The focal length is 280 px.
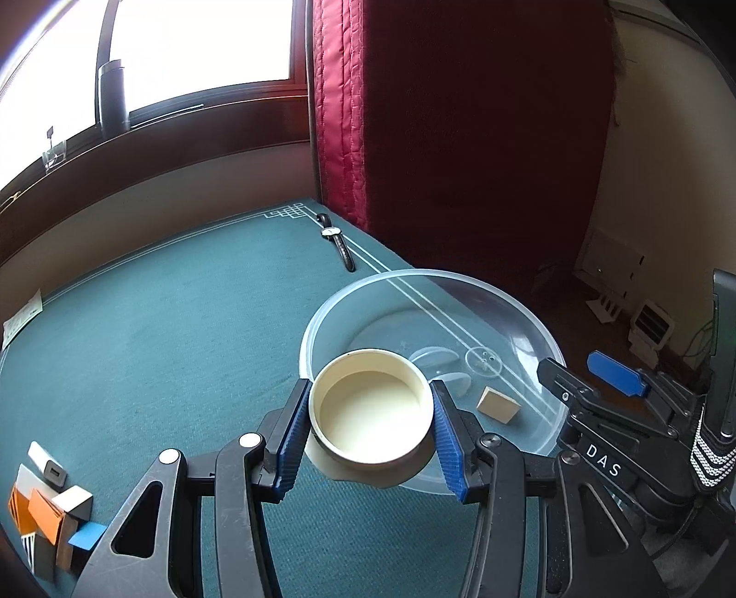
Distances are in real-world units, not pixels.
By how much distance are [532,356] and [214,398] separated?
29.1cm

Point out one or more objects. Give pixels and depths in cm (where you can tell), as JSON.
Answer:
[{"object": "wristwatch", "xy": [338, 242], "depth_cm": 37.6}, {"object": "small wooden block", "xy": [498, 404], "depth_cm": 19.2}, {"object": "red curtain", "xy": [460, 115], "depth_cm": 39.1}, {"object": "cream round cup", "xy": [371, 410], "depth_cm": 11.1}, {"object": "paper slip", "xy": [21, 320]}, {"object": "clear plastic bowl", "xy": [529, 318]}]

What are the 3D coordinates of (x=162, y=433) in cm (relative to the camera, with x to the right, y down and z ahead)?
(-16.9, 10.0, 17.0)

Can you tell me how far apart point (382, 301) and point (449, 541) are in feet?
0.759

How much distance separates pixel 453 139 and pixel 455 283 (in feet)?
0.979

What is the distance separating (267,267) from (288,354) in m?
0.158

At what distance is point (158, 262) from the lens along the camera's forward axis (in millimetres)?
364

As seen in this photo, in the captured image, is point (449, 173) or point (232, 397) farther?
point (449, 173)

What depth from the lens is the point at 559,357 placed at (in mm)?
205

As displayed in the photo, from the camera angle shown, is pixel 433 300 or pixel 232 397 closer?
pixel 232 397

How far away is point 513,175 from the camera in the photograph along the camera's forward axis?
560 mm

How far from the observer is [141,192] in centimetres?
38.5

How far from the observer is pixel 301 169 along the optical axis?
56.1 cm

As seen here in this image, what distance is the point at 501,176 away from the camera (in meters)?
0.534

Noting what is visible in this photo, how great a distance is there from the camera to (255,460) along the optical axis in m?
0.069

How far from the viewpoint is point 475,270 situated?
0.661m

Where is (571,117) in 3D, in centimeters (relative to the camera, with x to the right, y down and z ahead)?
(68.6, -65.4, 59.7)

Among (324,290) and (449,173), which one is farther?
(449,173)
